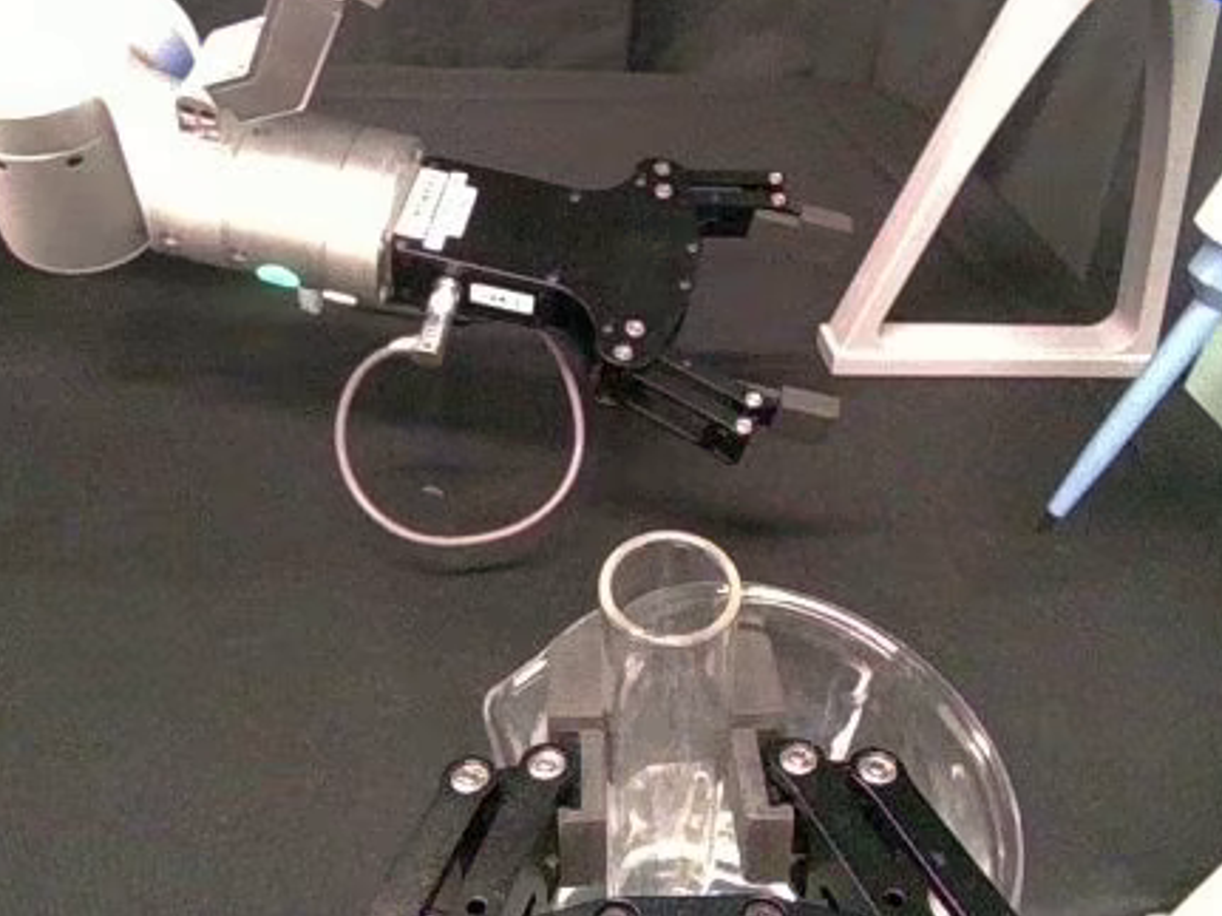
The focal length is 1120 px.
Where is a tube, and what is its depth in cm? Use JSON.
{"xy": [656, 699], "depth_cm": 14.3}
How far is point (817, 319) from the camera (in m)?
0.554
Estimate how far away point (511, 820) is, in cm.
13.1
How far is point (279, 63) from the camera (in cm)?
30.7
